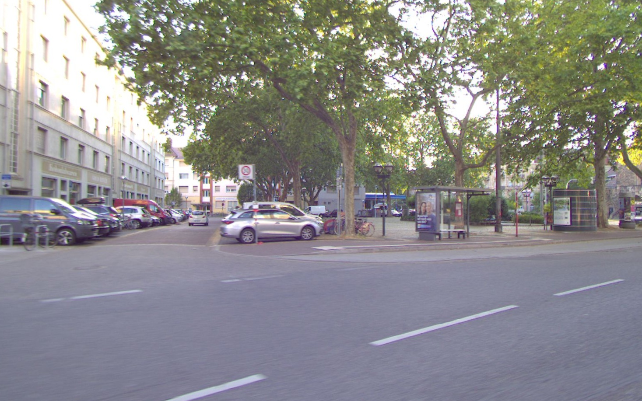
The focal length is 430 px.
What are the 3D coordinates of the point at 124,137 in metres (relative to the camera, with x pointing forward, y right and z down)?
(51.32, -23.73, -7.36)

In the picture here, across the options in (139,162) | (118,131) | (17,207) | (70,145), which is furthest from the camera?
(139,162)

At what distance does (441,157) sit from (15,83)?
59.5 m

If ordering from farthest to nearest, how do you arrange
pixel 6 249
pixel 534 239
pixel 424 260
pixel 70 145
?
pixel 70 145 > pixel 534 239 > pixel 6 249 > pixel 424 260

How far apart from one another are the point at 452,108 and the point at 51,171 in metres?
28.0

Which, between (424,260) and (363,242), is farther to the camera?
(363,242)

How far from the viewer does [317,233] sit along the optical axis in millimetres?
20449

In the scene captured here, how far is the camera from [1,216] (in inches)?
663

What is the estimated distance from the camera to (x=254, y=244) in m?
14.8

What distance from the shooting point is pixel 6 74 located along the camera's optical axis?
2428 cm

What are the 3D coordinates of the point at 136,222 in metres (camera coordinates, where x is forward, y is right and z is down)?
(32.21, -13.96, 1.58)

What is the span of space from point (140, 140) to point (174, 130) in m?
34.1

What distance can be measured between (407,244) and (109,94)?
40.1m

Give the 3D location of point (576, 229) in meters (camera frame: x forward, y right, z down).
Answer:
(26.82, 15.58, 1.71)

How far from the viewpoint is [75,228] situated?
17484mm

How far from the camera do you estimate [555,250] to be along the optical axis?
15277mm

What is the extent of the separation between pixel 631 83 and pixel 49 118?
34.1 metres

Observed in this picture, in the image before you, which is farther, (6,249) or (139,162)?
(139,162)

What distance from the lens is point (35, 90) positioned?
90.8 ft

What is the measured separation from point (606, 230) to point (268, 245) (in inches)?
924

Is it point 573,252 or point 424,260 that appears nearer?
point 424,260

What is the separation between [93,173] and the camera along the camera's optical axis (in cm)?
3976

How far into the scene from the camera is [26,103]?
26.5 metres
